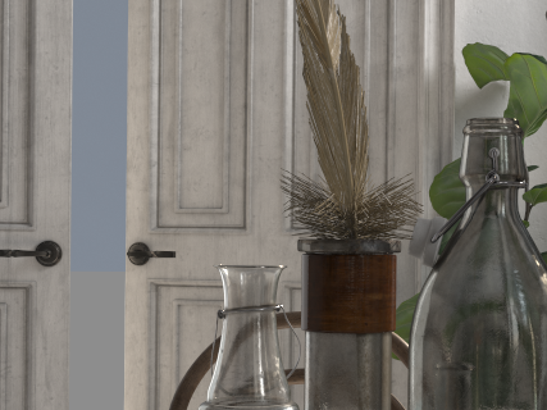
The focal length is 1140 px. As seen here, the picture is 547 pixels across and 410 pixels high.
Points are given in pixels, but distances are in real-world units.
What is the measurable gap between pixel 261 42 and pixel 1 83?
0.83 meters

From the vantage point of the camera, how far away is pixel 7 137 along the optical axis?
11.8 ft

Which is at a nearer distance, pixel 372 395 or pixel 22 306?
pixel 372 395

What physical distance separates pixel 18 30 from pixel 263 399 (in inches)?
117

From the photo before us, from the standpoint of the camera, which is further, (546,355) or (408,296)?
(408,296)

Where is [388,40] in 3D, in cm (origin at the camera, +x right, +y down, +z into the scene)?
(37, -53, 365)

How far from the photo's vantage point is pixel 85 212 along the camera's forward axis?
44.9 m

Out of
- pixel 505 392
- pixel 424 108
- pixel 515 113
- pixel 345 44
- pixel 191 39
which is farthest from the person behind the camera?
pixel 191 39

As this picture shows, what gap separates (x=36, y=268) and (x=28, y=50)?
669 mm

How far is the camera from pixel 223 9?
3.88 meters

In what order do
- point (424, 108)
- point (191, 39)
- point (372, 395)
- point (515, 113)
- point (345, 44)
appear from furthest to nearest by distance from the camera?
point (191, 39), point (424, 108), point (515, 113), point (345, 44), point (372, 395)

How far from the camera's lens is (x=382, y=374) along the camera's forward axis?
0.41 m

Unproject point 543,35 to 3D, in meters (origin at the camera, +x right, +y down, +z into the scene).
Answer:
(0.86, -0.54, 3.58)

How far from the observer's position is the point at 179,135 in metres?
3.91

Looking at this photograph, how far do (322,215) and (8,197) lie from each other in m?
3.27

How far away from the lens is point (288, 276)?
3.72m

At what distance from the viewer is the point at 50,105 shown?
3.58 meters

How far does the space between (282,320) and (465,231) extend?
1107 mm

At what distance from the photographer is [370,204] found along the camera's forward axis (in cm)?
42

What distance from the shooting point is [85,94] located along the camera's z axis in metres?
44.5

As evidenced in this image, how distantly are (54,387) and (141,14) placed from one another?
1.30 m

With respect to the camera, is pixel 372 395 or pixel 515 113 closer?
pixel 372 395

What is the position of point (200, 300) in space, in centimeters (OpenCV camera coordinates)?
(-24, 32, 387)
